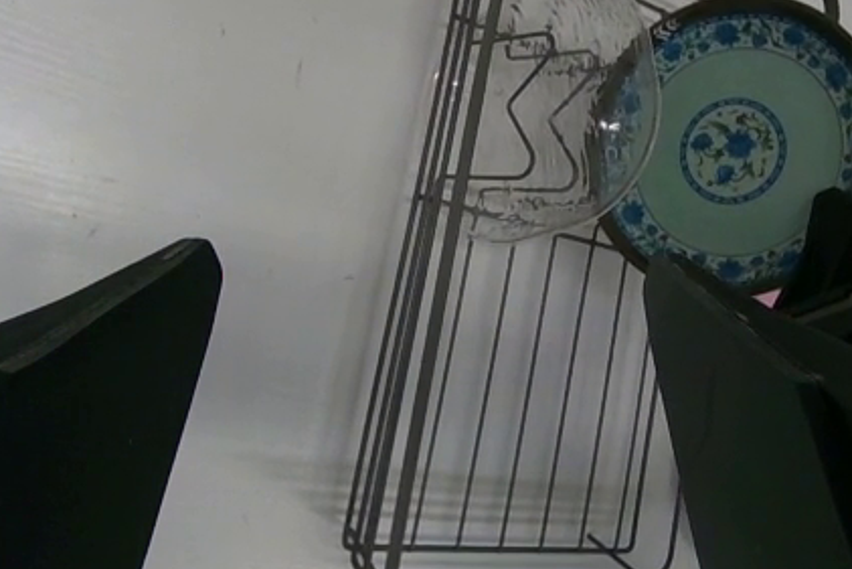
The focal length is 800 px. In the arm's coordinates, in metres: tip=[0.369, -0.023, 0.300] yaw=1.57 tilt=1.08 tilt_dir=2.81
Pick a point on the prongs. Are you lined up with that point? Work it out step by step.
Prongs: at (561, 140)
Where the gripper would land if it went straight down: (146, 255)
Offset right in the picture ≈ 0.193 m
Offset up in the picture ≈ 0.063 m
Picture right, in the arm's axes = (cos(yaw), sin(yaw)) = (cos(1.57), sin(1.57)) = (0.001, 1.000)
Picture up, in the arm's axes = (-sin(yaw), cos(yaw)) = (-1.000, 0.001)
Move = offset right × picture right + offset up × picture up = 0.193 × (0.001, 1.000) + 0.063 × (-1.000, 0.001) = (-0.063, 0.193) m
New position = tip + move = (0.369, -0.023) + (-0.063, 0.193) = (0.306, 0.170) m
Distance to move = √((-0.063)² + 0.193²) = 0.203 m
Lined up (within 0.02 m)? 0.203 ≥ 0.02, so no
